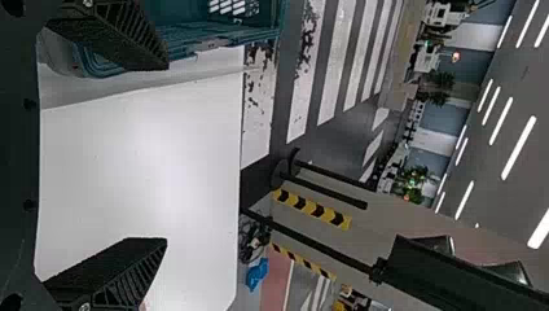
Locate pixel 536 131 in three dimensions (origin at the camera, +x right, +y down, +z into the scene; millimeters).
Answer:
(4318, -374, 4588)

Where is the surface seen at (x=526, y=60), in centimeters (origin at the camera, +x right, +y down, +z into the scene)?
(609.2, -227.6, 674.3)

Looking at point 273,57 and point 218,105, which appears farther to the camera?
point 273,57

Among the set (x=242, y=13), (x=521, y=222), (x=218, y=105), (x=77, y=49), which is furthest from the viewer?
(x=521, y=222)

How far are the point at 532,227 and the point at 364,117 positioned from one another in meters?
2.988

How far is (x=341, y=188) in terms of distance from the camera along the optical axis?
3207 mm

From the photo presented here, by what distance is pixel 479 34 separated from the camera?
473.94 inches

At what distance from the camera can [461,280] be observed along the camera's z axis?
146.8cm

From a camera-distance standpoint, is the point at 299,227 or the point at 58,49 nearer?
the point at 58,49

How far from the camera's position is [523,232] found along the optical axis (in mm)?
3797

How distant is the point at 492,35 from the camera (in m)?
11.818

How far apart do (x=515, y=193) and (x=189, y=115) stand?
18.770ft

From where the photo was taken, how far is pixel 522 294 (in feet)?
4.466

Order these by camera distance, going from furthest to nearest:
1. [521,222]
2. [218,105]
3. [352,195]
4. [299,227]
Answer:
1. [521,222]
2. [352,195]
3. [299,227]
4. [218,105]

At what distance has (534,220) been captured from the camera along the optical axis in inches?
142.78

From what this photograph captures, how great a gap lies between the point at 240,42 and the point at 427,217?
9.660ft

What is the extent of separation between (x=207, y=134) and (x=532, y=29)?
1001.5 centimetres

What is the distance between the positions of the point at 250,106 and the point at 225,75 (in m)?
1.466

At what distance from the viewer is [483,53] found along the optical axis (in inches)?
477.61

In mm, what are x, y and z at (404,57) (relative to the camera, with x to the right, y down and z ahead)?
(3009, -2237, 6465)

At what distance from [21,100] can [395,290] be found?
283.2 cm

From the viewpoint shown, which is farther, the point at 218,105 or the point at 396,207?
the point at 396,207

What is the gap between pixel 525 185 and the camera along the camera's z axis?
168.33 inches
